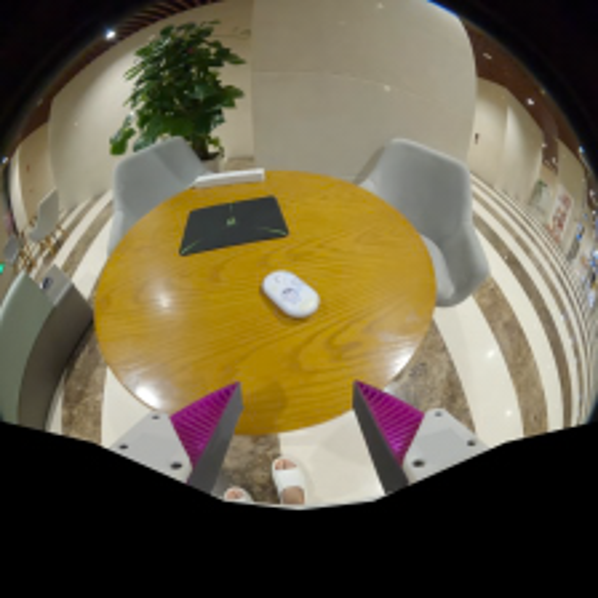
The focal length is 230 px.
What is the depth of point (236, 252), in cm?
46.1
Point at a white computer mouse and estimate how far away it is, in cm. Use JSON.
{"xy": [289, 294], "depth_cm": 36.3}
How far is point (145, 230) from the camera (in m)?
0.526
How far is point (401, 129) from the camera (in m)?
0.980
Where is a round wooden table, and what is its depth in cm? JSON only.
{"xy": [188, 321], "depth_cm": 35.4}
